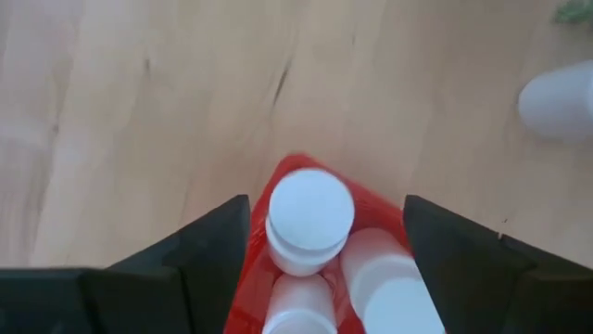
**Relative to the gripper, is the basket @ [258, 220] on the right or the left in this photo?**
Left

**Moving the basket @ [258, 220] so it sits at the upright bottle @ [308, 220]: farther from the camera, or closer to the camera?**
Closer

